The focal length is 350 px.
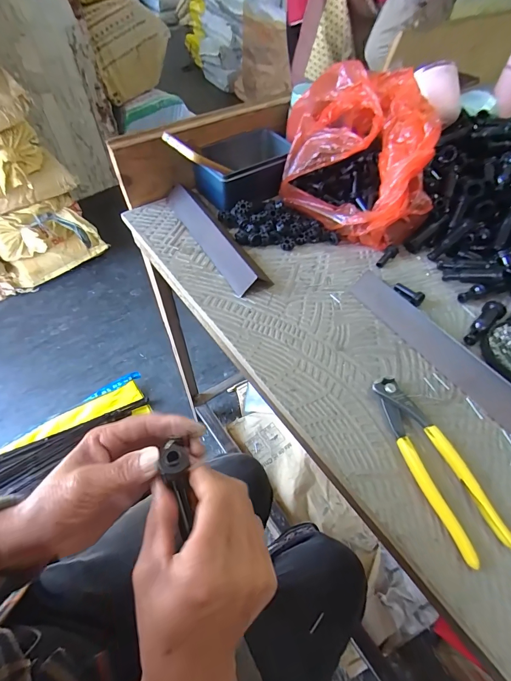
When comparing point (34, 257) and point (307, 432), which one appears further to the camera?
point (34, 257)

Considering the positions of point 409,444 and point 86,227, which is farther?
point 86,227

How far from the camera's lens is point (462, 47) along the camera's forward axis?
717 millimetres

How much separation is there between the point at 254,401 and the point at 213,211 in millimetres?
690

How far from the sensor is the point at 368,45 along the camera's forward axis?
3.467 feet

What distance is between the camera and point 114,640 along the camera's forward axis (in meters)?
0.353

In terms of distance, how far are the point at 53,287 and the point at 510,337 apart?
170.8cm

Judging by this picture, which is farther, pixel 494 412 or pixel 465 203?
pixel 465 203

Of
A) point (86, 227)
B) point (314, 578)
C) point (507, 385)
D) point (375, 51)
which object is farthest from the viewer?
point (86, 227)

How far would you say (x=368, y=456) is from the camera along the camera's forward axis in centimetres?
31.7

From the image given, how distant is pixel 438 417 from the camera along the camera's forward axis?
344 millimetres

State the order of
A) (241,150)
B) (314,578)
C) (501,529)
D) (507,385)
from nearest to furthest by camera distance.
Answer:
(501,529) → (507,385) → (314,578) → (241,150)

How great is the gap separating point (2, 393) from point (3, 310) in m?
0.432

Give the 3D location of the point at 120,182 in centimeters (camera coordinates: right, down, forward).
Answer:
(-19.6, -23.0, 50.3)

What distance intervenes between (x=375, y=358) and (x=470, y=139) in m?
0.420

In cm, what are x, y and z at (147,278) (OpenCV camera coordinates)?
(-49.5, -28.2, 158.1)

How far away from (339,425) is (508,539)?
0.511 ft

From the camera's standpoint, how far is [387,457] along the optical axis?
318 millimetres

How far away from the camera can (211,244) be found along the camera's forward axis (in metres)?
0.474

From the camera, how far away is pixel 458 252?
18.80 inches

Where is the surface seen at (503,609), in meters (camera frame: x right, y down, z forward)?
(0.184, 0.199, 0.256)

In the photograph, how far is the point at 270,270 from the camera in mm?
466

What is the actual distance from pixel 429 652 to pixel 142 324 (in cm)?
133.9
